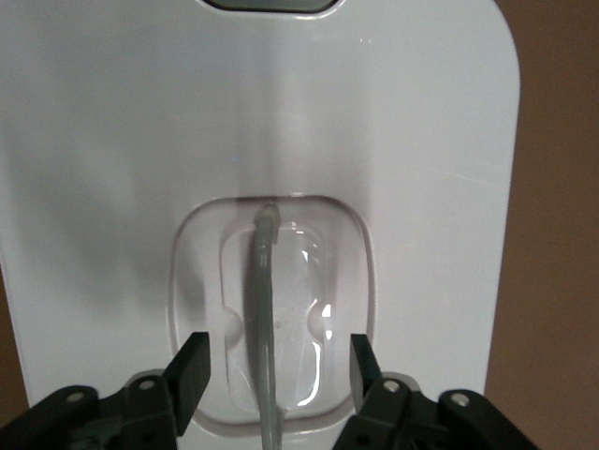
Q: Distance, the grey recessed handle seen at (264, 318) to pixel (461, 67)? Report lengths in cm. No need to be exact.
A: 16cm.
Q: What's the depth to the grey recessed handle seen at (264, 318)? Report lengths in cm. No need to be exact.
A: 19cm.
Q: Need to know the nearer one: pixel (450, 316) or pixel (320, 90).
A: Pixel (320, 90).
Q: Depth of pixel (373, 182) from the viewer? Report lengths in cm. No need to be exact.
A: 18cm.
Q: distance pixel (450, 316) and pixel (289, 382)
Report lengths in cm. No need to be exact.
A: 10cm.
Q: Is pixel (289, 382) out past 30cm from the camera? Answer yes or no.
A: No.
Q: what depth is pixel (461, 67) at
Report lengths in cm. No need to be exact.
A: 17cm.
